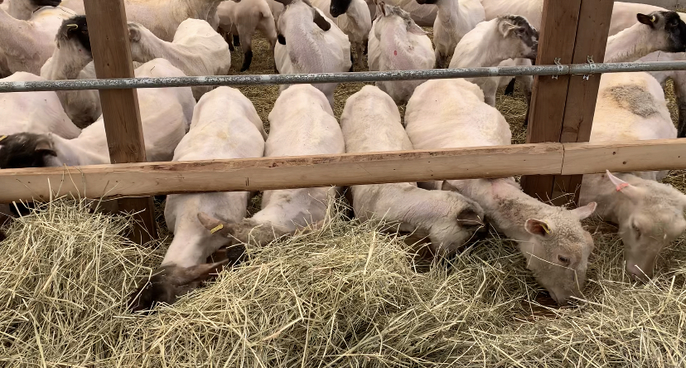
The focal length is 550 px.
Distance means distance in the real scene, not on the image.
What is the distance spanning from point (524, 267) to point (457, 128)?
57.4 inches

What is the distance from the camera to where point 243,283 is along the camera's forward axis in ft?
10.1

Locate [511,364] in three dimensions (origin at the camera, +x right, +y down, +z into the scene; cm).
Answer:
(89, 95, 289)

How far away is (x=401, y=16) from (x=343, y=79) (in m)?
3.95

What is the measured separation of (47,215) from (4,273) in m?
0.51

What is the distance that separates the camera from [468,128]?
4848 millimetres

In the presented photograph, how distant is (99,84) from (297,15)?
12.6ft

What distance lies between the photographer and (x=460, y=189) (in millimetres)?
4301

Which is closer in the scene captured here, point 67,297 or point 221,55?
point 67,297

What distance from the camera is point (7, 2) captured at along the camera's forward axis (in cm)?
851

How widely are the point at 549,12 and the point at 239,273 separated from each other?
2.62 m

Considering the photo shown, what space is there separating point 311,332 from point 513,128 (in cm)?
515

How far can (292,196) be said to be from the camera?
13.4 feet

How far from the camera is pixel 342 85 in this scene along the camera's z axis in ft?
28.7

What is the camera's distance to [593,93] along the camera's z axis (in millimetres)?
3926

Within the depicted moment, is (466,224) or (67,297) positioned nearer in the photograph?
(67,297)

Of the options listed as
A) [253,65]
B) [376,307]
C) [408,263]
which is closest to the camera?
[376,307]

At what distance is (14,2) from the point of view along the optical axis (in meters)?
7.65

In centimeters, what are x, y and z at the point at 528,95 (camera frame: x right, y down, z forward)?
(235, -112, 696)

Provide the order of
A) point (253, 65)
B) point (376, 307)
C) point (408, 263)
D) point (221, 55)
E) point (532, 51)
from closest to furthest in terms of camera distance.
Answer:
point (376, 307) < point (408, 263) < point (532, 51) < point (221, 55) < point (253, 65)

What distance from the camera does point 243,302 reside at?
2.90 m

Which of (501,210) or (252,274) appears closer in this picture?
(252,274)

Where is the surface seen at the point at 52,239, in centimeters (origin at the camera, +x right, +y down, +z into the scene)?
(-174, 33, 329)
